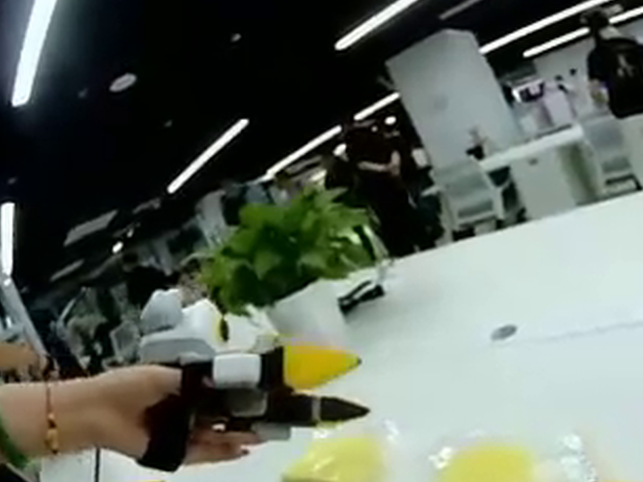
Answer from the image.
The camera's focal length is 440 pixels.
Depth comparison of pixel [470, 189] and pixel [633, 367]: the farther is pixel [470, 189].
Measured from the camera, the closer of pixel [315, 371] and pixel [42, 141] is pixel [315, 371].
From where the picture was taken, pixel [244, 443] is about 13.0 inches away.
